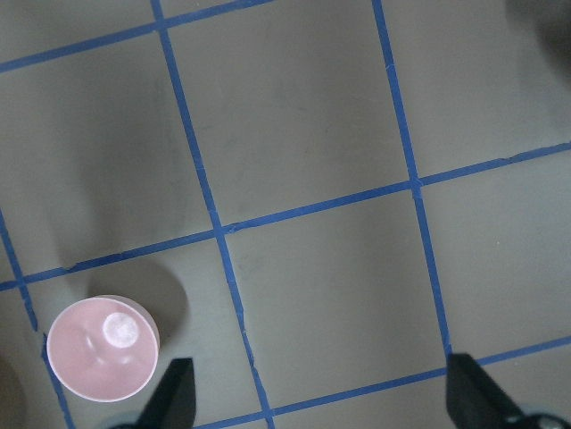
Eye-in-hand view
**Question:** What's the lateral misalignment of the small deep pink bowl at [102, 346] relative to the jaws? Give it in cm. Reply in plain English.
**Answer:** 24.0cm left, more or less.

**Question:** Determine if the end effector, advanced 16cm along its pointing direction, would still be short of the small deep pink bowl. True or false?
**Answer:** True

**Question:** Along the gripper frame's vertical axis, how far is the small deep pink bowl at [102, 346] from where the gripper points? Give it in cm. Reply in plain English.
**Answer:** Go 13.5cm down.

